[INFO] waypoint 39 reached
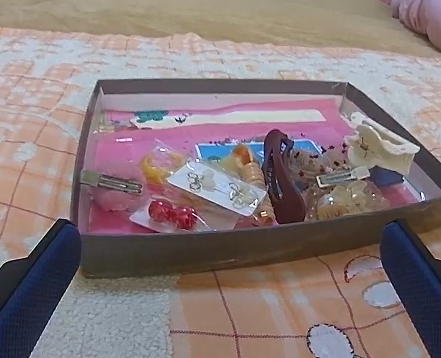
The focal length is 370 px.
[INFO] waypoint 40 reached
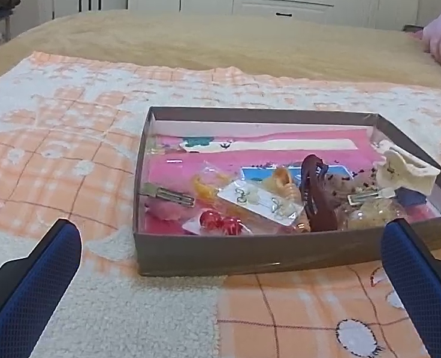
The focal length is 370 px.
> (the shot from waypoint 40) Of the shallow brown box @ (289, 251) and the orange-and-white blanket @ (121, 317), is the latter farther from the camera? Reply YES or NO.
NO.
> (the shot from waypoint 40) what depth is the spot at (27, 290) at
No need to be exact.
8 centimetres.
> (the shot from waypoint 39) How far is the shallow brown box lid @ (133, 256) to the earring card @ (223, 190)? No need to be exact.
8 centimetres.
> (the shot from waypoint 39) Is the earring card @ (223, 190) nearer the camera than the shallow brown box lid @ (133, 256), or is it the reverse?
The shallow brown box lid.
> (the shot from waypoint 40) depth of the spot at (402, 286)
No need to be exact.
10 centimetres.
